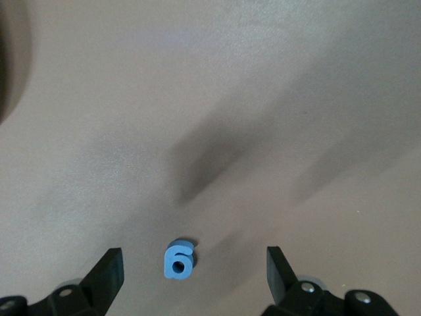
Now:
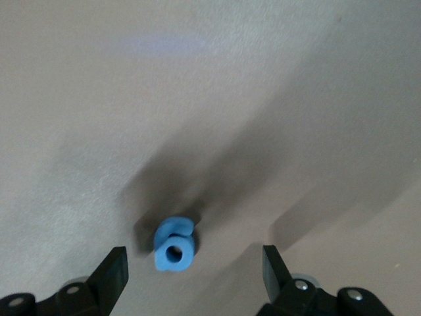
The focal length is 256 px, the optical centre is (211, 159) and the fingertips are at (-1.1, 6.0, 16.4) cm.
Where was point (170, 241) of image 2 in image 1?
[176, 258]
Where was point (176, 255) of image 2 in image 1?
[180, 267]
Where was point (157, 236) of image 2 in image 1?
[167, 254]
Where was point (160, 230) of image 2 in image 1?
[169, 249]
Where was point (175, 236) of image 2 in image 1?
[180, 255]
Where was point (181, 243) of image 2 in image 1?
[184, 260]
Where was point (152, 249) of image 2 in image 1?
[162, 262]
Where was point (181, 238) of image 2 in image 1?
[184, 256]
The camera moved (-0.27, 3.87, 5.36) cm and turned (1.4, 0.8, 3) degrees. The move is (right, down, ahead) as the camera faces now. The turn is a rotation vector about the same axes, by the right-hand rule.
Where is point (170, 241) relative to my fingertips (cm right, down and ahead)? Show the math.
In image 1: (176, 258)
Lens distortion: small
Without the rotation = (176, 258) rotated by (-1.4, -0.8, -3) degrees = (177, 267)
Parallax in y = 267 − 241 = 26 px
Pixels from centre = 267 − 159 = 108 px
Depth = (focal length × move down − pixels from centre × move ahead) ÷ parallax = (256 × 3.87 − 108 × 5.36) ÷ 26 = (990.72 − 578.88) ÷ 26 = 411.84 ÷ 26 = 15.8 cm
Right of the camera = (x − centre x) × depth ÷ focal length = (170 − 211) × 15.8 ÷ 256 = -2.5 cm
Down from the camera = (y − centre y) × depth ÷ focal length = (241 − 159) × 15.8 ÷ 256 = 5.1 cm
Offset = (right, down, depth) − fingertips = (-2.5, 5.1, 15.8) − (-1.1, 6.0, 16.4) = (-1.4, -0.9, -0.6) cm
If I closed now, would that point be between the fingertips? yes
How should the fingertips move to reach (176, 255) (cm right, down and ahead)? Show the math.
In image 1: (180, 267)
Lens distortion: small, but the point shifts too little to triangulate reliably
Depth by eye ≈ 16.0 cm
Right of the camera = (x − centre x) × depth ÷ focal length = (176 − 211) × 16.0 ÷ 256 = -2.2 cm
Down from the camera = (y − centre y) × depth ÷ focal length = (255 − 159) × 16.0 ÷ 256 = 6.0 cm
Offset = (right, down, depth) − fingertips = (-2.2, 6.0, 16.0) − (-1.1, 6.0, 16.4) = (-1.1, 0.0, -0.4) cm
If I closed now, would that point be between the fingertips? yes
